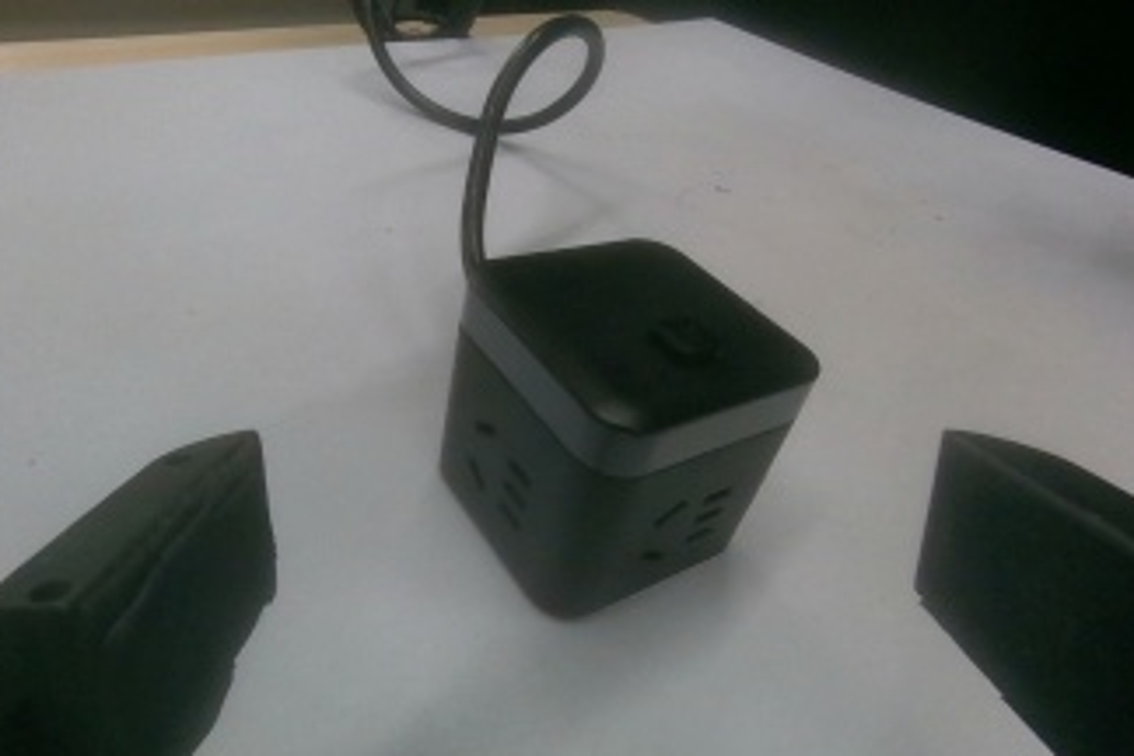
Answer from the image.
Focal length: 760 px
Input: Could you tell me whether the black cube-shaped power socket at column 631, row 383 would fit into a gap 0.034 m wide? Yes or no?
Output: no
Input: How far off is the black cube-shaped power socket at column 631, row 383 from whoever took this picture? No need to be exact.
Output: It's about 14 cm away.
